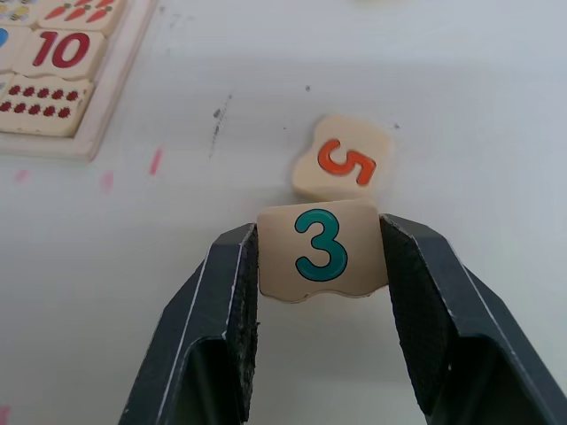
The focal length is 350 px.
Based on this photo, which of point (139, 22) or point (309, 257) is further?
point (139, 22)

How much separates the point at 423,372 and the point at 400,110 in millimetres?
106

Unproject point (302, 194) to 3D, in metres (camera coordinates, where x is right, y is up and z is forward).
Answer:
(0.007, 0.006, 0.129)

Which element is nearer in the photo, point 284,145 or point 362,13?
point 284,145

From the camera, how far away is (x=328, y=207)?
100 millimetres

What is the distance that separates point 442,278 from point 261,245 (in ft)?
0.17

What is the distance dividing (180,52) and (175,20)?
0.073ft

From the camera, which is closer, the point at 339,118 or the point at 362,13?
the point at 339,118

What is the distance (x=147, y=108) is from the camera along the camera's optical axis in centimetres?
14.8

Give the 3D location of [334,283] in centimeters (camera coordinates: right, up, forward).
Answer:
(1.4, -2.0, 9.5)

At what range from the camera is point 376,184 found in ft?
0.42

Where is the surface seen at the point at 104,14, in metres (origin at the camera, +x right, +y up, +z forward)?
(-0.087, 0.095, 0.165)

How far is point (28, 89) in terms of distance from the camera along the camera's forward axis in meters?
0.15

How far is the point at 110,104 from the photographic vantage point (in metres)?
0.15

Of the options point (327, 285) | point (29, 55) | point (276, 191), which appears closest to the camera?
point (327, 285)

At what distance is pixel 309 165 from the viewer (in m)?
0.13

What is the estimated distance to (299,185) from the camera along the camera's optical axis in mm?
130

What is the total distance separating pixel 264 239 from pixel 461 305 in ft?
0.18

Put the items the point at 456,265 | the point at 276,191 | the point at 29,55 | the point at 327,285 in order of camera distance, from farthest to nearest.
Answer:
the point at 29,55 → the point at 276,191 → the point at 327,285 → the point at 456,265

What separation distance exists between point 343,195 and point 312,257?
0.123 ft

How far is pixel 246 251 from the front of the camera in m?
0.08

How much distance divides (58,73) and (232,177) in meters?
0.10

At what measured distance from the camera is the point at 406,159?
0.13 m
